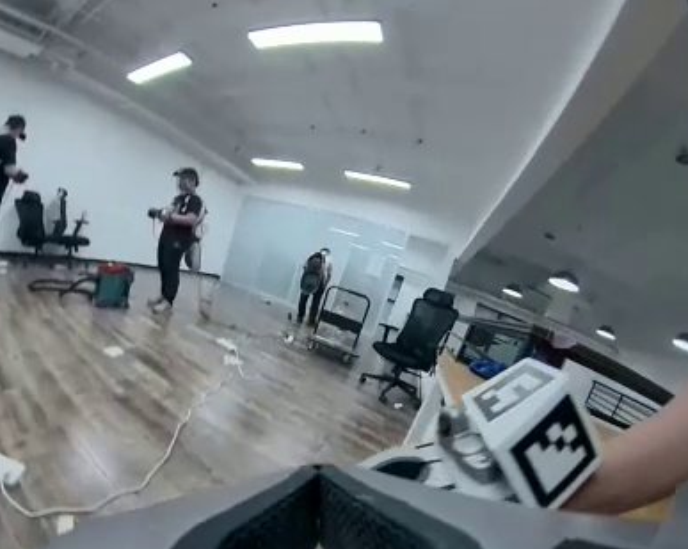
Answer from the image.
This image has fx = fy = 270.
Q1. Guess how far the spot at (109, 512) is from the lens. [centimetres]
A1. 42.0 centimetres

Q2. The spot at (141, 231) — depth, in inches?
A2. 164.7 inches

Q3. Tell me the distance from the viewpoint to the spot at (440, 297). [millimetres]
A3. 2656 millimetres

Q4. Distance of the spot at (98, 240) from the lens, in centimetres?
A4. 344.3 centimetres

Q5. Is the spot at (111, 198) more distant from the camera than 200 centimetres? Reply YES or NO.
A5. YES

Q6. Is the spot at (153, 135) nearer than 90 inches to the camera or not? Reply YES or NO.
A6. NO

